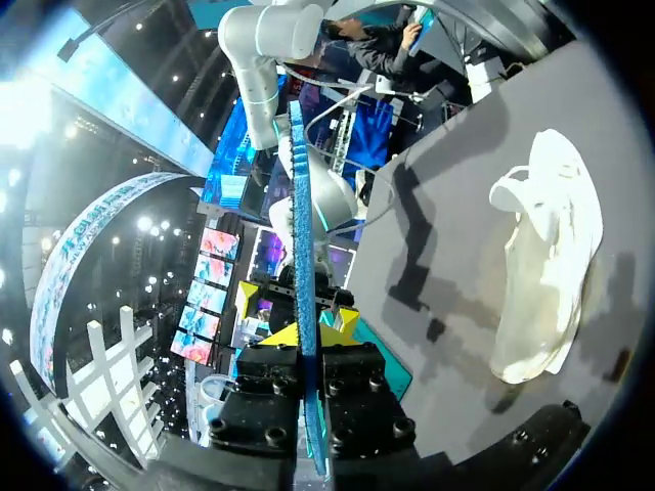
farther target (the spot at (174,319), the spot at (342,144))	The spot at (174,319)
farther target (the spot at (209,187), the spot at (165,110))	The spot at (165,110)
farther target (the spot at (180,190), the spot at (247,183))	The spot at (180,190)
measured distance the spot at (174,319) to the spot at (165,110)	550 centimetres
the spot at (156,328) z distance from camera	413 centimetres
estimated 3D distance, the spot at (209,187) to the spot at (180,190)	299 centimetres
